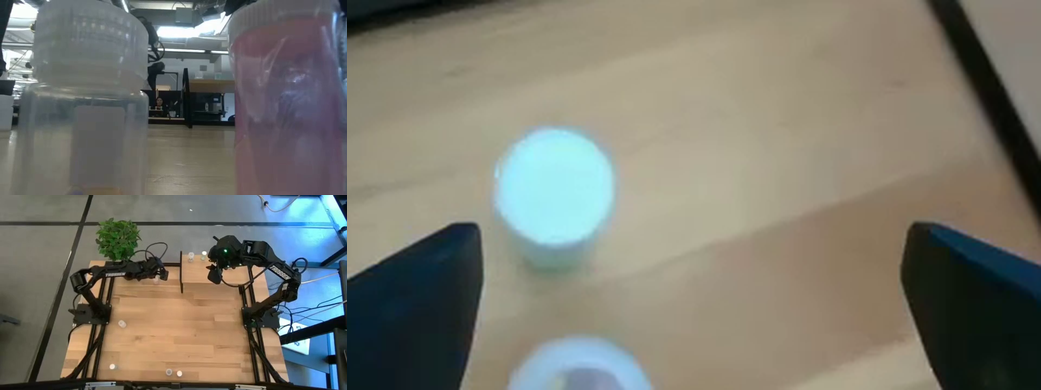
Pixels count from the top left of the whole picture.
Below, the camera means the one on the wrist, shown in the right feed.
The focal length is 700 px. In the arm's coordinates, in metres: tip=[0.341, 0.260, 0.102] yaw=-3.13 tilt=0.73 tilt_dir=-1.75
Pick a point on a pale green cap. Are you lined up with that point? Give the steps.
Pale green cap: at (555, 191)
Going straight down, the gripper lands at: (600, 330)
Offset right in the picture ≈ -0.019 m
Offset up in the picture ≈ 0.023 m
Picture right, in the arm's axes = (cos(yaw), sin(yaw)) = (cos(-3.13), sin(-3.13)) = (-1.000, -0.012)
Picture up, in the arm's axes = (-sin(yaw), cos(yaw)) = (0.012, -1.000)
Move = offset right · picture right + offset up · picture up = -0.019 · (-1.000, -0.012) + 0.023 · (0.012, -1.000) = (0.019, -0.023) m
Target = tip + move = (0.341, 0.260) + (0.019, -0.023) = (0.360, 0.237) m
Length of the move = √(0.019² + (-0.023)²) = 0.030 m
Lined up (within 0.02 m)? 0.030 ≥ 0.02, so no
